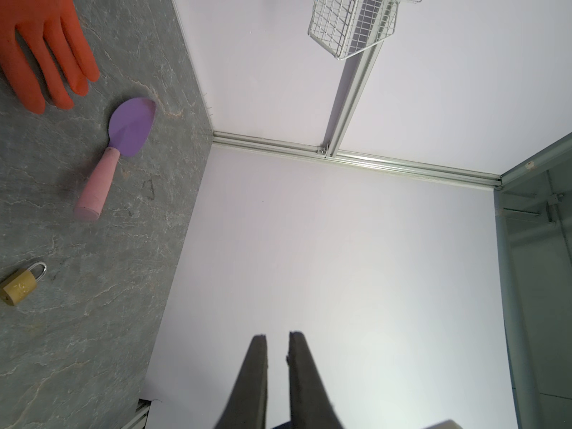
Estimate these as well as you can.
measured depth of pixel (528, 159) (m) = 0.751
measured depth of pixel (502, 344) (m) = 0.700
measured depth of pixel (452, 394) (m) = 0.652
